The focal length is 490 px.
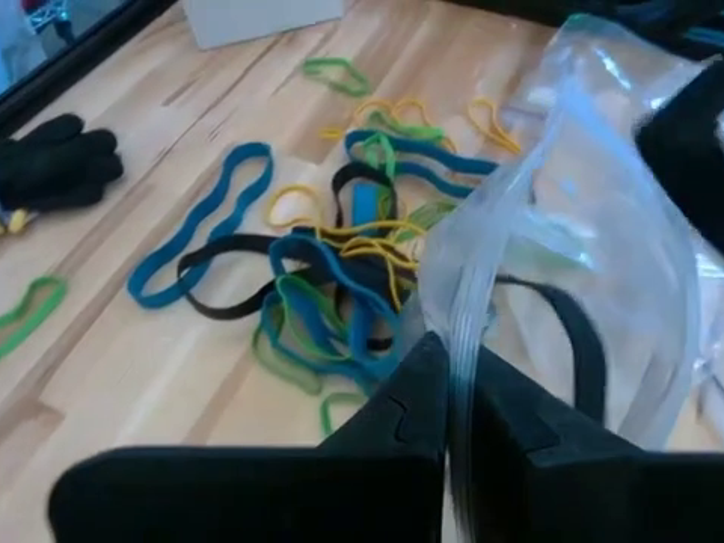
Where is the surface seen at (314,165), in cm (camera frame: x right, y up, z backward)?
(-3.9, 8.8, -41.0)

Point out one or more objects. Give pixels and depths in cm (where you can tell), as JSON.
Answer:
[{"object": "rubber bands", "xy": [329, 257]}, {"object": "dark glove", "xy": [32, 165], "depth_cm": 37.7}, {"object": "clear plastic bag", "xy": [584, 257]}, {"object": "single green band", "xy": [11, 320]}]

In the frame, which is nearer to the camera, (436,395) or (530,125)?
(436,395)

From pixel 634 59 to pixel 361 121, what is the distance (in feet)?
0.888

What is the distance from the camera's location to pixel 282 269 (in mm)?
324

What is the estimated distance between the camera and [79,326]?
0.341 m

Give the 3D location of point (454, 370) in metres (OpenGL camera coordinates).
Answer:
(0.017, -0.018, -0.087)

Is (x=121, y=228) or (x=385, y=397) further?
(x=121, y=228)

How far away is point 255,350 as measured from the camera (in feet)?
1.056

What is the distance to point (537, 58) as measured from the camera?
1.554 ft

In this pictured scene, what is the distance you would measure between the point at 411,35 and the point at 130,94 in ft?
0.927

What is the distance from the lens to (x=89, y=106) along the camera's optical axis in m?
0.468

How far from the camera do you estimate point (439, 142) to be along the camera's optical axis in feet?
1.361

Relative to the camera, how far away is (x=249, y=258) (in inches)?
14.28

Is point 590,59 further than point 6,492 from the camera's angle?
Yes

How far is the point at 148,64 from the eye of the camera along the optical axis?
0.499 metres

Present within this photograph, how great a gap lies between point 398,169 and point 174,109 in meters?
0.223

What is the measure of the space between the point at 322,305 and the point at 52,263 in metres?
0.210
